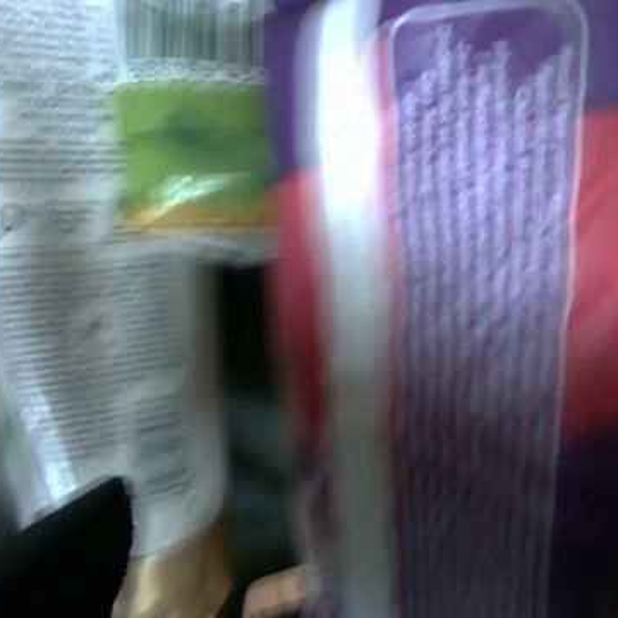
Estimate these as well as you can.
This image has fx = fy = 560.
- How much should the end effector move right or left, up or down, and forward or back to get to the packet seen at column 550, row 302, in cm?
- right by 2.0 centimetres; up by 4.4 centimetres; back by 1.1 centimetres
